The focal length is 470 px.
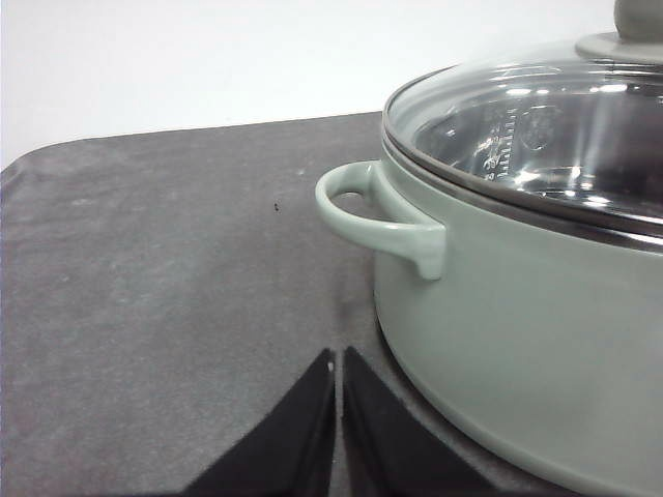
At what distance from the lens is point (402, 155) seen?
204 mm

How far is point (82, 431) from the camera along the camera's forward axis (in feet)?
0.852

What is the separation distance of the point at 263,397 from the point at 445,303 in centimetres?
13.5

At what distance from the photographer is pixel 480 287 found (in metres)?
0.175

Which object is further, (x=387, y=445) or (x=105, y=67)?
(x=105, y=67)

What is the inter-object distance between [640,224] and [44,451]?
0.961ft

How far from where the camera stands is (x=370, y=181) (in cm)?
23.1

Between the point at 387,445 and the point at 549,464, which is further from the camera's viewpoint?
the point at 549,464

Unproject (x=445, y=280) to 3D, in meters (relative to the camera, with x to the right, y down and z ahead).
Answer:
(0.040, 0.013, 0.187)

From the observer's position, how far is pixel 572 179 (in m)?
0.341

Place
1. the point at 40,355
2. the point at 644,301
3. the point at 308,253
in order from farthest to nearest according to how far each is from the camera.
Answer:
the point at 308,253 > the point at 40,355 > the point at 644,301

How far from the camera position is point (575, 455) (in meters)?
0.181

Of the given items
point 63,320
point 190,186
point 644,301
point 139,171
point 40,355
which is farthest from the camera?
point 139,171

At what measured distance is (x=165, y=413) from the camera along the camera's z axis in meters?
0.267

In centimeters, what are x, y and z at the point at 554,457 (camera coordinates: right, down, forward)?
(8.4, 8.3, 18.8)

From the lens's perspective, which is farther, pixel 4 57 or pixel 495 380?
pixel 4 57

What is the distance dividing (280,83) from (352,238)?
567mm

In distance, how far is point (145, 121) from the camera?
0.691m

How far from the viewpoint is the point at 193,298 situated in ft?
1.167

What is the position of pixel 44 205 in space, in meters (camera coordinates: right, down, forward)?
(-0.326, -0.046, 0.512)

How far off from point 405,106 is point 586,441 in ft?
0.601

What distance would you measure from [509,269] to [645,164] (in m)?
0.228

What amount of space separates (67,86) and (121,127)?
0.083m
